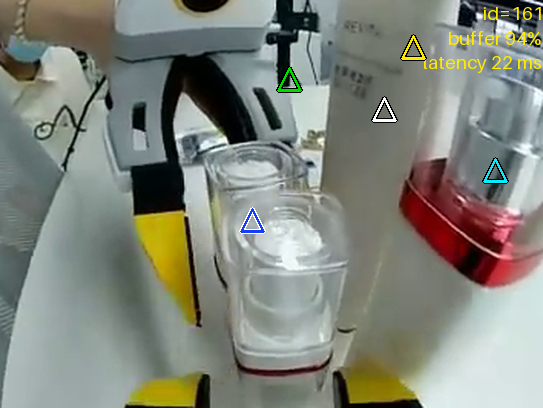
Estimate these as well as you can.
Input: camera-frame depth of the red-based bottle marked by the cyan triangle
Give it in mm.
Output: about 56 millimeters
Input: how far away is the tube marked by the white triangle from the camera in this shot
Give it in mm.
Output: about 92 millimeters
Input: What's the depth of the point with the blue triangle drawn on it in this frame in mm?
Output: about 74 millimeters
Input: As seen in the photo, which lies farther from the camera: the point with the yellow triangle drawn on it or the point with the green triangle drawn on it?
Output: the point with the green triangle drawn on it
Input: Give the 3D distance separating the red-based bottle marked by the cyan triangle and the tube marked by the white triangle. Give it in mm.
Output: about 44 millimeters
